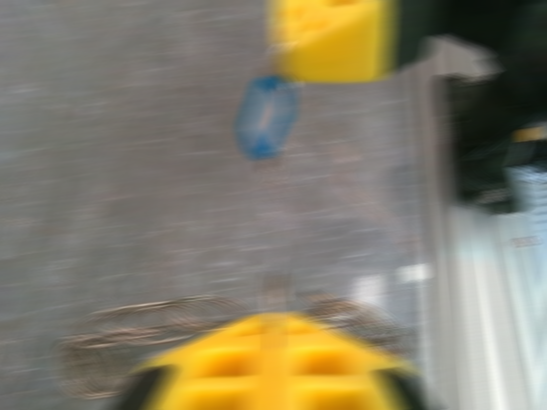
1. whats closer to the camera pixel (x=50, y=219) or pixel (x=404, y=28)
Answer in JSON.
{"answer": "pixel (x=404, y=28)"}
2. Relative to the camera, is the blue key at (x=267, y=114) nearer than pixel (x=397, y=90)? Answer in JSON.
{"answer": true}
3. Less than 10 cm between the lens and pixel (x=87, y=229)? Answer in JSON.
{"answer": false}
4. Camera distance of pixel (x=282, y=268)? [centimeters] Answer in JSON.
{"answer_cm": 26.6}
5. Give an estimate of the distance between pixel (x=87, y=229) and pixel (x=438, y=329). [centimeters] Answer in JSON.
{"answer_cm": 28.3}
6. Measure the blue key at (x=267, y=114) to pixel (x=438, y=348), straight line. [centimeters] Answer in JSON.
{"answer_cm": 22.5}
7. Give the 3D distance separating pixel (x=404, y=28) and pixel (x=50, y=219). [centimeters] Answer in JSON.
{"answer_cm": 26.9}
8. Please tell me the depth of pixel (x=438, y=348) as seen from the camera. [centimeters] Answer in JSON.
{"answer_cm": 25.1}
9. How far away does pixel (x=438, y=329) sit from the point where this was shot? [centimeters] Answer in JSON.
{"answer_cm": 25.9}
